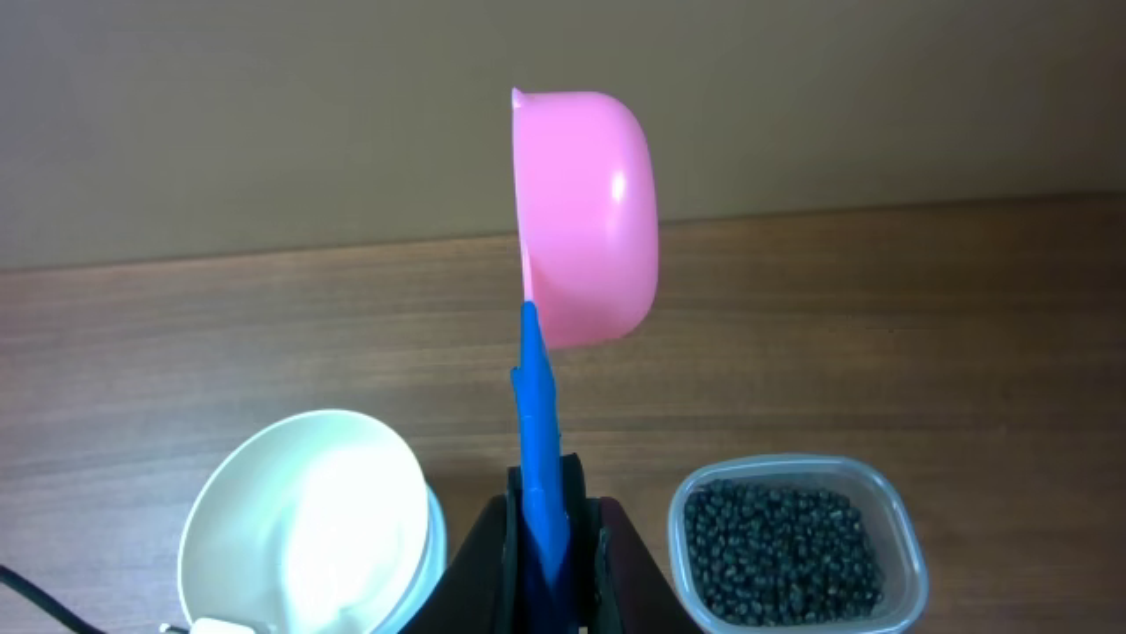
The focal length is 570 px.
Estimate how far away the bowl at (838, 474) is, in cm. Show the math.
Real size ≈ 16.3 cm
Edges: (669, 544), (917, 544)
Apparent size = 917 - 669 = 248 px
Depth = focal length × real size / apparent size = 570 × 16.3 / 248 = 37.5 cm
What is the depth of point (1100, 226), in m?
0.593
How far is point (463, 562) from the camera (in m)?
0.070
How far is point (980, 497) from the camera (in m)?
0.458
